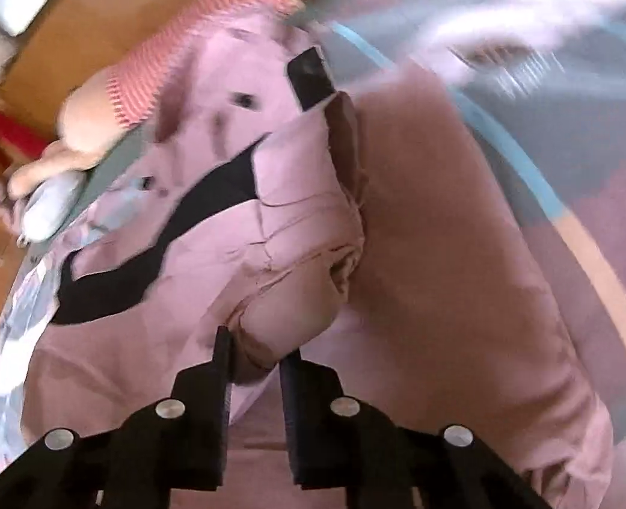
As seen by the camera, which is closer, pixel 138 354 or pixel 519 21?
pixel 138 354

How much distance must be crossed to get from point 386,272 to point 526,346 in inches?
3.20

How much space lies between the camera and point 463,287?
0.555 feet

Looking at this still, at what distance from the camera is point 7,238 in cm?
78.8

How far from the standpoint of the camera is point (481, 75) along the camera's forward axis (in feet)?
0.865

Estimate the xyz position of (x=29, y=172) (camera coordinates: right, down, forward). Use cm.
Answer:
(-81.6, -23.7, 82.3)

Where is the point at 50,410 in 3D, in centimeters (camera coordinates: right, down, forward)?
(-20.0, 12.6, 21.7)

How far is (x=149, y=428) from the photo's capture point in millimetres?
69

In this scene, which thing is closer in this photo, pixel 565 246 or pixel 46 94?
pixel 565 246

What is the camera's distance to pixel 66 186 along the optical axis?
0.811 metres

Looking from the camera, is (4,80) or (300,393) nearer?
(300,393)

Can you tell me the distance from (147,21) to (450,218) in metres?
1.109

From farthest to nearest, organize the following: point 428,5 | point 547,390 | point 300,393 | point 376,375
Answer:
1. point 428,5
2. point 376,375
3. point 547,390
4. point 300,393

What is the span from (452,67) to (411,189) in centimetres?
15.7

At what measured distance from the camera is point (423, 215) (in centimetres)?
19.7

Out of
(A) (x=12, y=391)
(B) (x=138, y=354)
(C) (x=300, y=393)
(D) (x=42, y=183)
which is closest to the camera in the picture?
(C) (x=300, y=393)

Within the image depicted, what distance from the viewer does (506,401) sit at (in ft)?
0.439

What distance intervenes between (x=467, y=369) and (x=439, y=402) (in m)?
0.019

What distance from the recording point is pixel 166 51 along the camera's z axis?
2.500ft

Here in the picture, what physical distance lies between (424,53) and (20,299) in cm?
99.4

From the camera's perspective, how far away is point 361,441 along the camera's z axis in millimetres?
70

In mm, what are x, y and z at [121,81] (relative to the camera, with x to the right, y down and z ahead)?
(-491, -459, 800)

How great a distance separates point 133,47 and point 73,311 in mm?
1002
